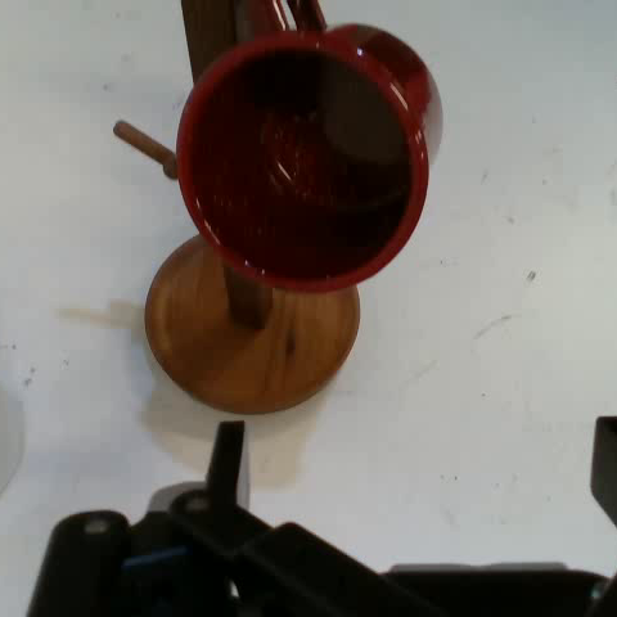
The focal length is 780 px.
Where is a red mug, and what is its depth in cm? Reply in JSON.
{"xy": [310, 129], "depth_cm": 36.3}
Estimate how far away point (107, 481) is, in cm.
48.7
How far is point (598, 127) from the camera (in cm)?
62.5
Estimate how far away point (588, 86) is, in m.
0.650
